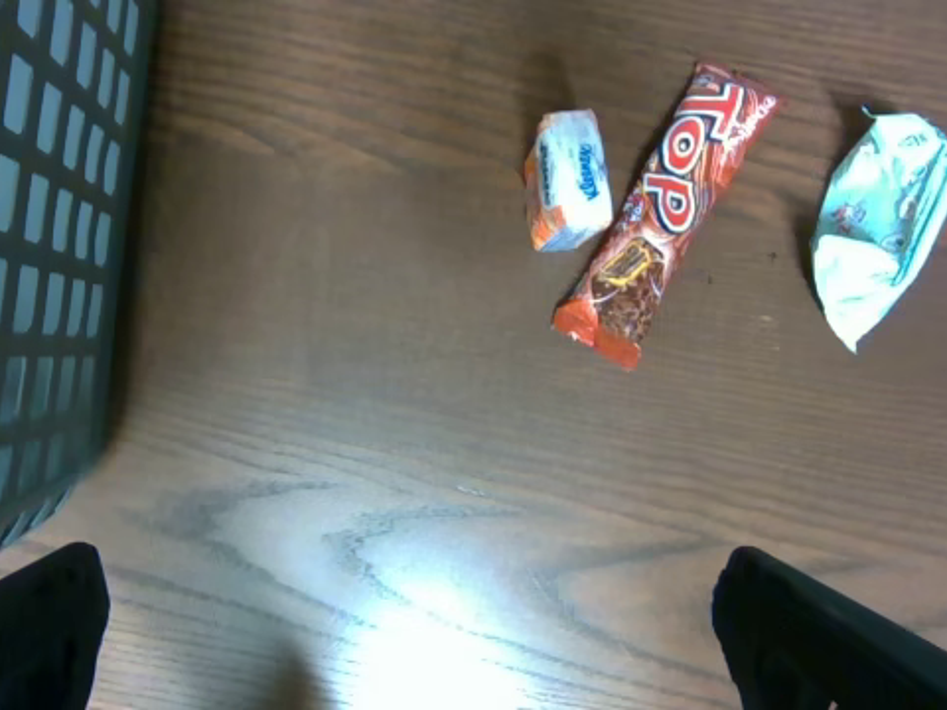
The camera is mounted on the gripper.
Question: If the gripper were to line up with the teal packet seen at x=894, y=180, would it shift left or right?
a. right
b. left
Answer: a. right

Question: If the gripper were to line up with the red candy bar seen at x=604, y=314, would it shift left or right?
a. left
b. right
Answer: b. right

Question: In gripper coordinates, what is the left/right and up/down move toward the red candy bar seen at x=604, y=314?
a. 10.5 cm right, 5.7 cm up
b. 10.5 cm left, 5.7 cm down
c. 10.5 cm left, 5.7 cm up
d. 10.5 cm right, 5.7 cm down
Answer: d. 10.5 cm right, 5.7 cm down

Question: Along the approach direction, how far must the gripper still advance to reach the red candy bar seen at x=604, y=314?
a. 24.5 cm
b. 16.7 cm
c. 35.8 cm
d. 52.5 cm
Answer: a. 24.5 cm

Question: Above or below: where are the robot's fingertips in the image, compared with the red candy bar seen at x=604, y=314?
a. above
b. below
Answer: b. below

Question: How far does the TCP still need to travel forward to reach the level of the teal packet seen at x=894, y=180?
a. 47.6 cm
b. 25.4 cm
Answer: b. 25.4 cm

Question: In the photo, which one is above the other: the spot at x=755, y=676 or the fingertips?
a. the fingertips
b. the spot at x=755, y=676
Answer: a. the fingertips

